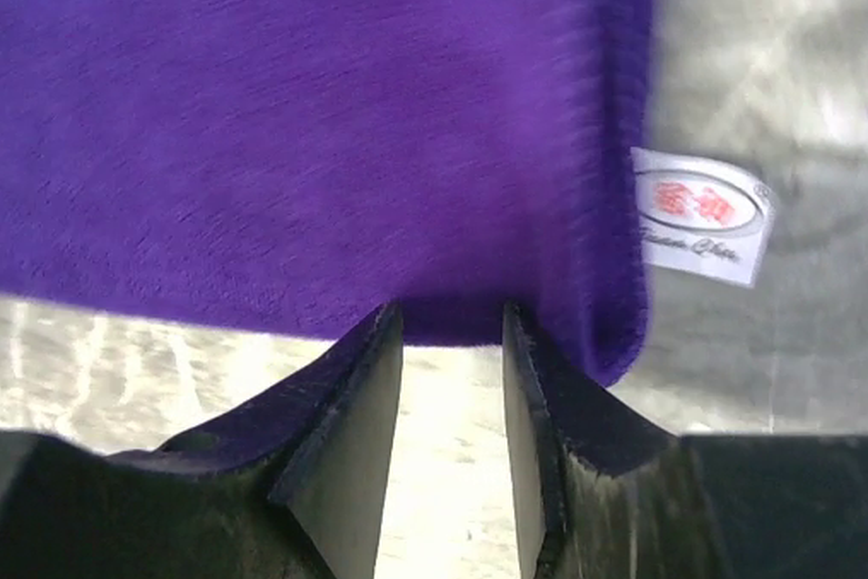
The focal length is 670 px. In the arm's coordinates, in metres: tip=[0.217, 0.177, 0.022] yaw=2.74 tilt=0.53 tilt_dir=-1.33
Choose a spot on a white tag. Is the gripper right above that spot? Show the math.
White tag: at (706, 209)
Where the gripper would land: (460, 308)
Offset right in the image ≈ 0.049 m
Offset up in the image ≈ 0.030 m
Image right, in the arm's axes = (cos(yaw), sin(yaw)) = (cos(2.74), sin(2.74)) = (-0.920, 0.391)
Image up, in the arm's axes = (-sin(yaw), cos(yaw)) = (-0.391, -0.920)
Move = offset right · image right + offset up · image up = 0.049 · (-0.920, 0.391) + 0.030 · (-0.391, -0.920) = (-0.057, -0.008) m
Target = tip + move = (0.217, 0.177) + (-0.057, -0.008) = (0.160, 0.169) m
Length of the move = √((-0.057)² + (-0.008)²) = 0.058 m
Lined up (within 0.02 m)? 0.058 ≥ 0.02, so no
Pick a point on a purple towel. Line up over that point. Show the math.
Purple towel: at (262, 81)
Where the gripper would land: (460, 308)
Offset right in the image ≈ -0.043 m
Offset up in the image ≈ 0.050 m
Image right, in the arm's axes = (cos(yaw), sin(yaw)) = (cos(2.74), sin(2.74)) = (-0.920, 0.391)
Image up, in the arm's axes = (-sin(yaw), cos(yaw)) = (-0.391, -0.920)
Move = offset right · image right + offset up · image up = -0.043 · (-0.920, 0.391) + 0.050 · (-0.391, -0.920) = (0.020, -0.063) m
Target = tip + move = (0.217, 0.177) + (0.020, -0.063) = (0.237, 0.114) m
Length of the move = √(0.020² + (-0.063)²) = 0.066 m
Already lined up (within 0.02 m)? 0.066 ≥ 0.02, so no
